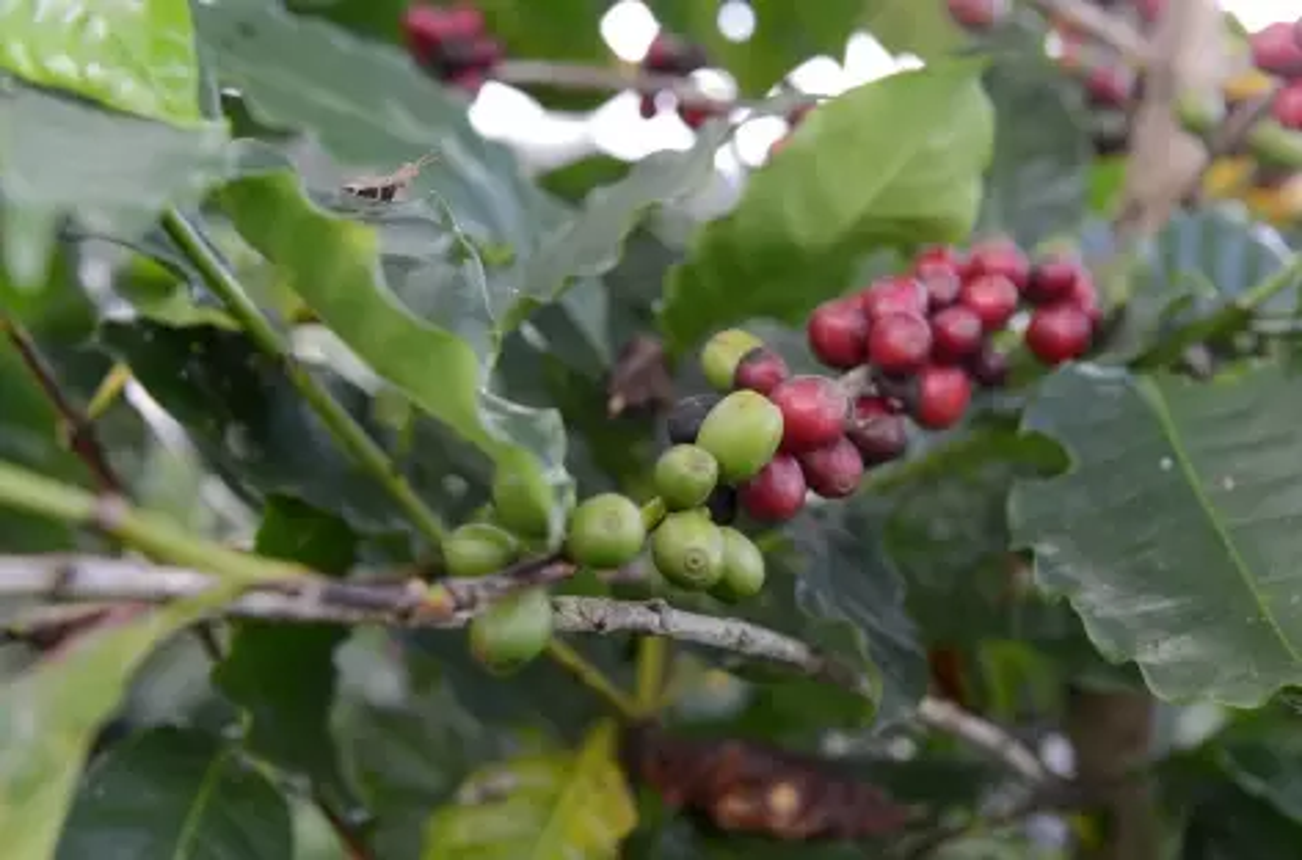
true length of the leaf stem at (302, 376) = 3 inches
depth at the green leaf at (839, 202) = 16 inches
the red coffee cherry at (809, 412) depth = 14 inches
